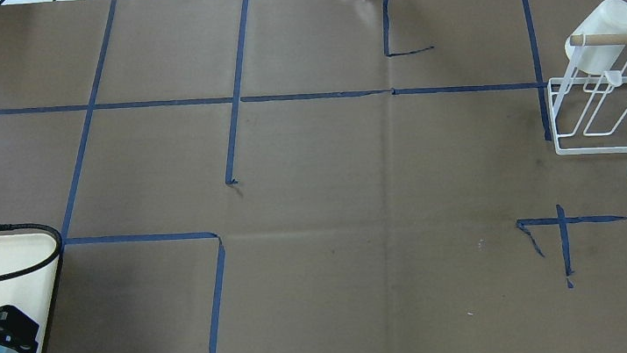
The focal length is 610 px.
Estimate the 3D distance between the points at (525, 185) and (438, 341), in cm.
26.9
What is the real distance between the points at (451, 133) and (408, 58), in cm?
16.2
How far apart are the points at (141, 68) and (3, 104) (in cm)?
23.4
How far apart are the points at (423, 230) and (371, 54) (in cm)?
33.3
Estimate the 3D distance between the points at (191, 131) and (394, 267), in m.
0.40
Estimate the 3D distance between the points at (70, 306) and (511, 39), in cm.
79.5
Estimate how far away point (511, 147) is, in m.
0.94
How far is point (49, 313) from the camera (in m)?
0.86
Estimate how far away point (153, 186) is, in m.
0.94
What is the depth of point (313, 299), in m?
0.84
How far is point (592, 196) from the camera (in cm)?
88.9
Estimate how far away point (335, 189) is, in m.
0.91
